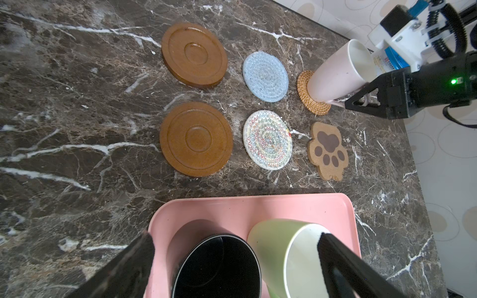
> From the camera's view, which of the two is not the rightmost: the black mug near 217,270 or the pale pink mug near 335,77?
the black mug
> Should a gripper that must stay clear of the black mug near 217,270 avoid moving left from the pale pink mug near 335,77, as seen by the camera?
yes
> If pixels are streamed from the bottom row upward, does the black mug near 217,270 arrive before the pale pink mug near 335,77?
yes
